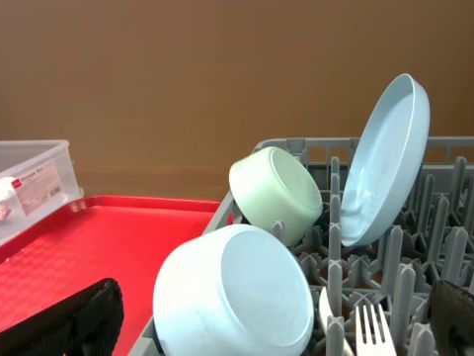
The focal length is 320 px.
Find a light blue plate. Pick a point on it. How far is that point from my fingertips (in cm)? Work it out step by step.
Where the fingertips would meet: at (274, 294), depth ~ 9.5 cm
Light blue plate: at (391, 147), depth ~ 36.9 cm
Forward = object depth - fingertip depth = 36.9 - 9.5 = 27.4 cm
Right of the fingertips ~ 13.4 cm
Down from the fingertips ~ -6.9 cm
Distance = sqrt(forward**2 + right**2 + down**2) = sqrt(27.4**2 + 13.4**2 + (-6.9)**2) = 31.3 cm
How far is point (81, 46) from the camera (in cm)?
61.8
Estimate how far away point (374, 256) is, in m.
0.370
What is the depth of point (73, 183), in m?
0.557
